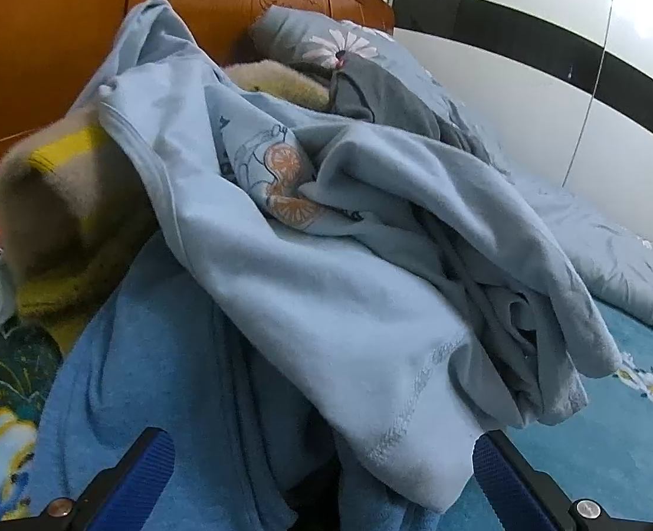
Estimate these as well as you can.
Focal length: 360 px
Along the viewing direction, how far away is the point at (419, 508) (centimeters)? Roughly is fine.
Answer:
11
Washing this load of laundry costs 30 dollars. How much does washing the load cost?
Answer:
30 dollars
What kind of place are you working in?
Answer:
At a bed, likely in a bedroom.
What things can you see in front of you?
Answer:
A pile of blue, grey and yellow-and-tan clothes or fabrics, a pillow with a daisy print, bedding, an orange-brown headboard and white panels with a black stripe.
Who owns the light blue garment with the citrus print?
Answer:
Can't tell from the photo.
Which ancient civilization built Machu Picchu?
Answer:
The Inca
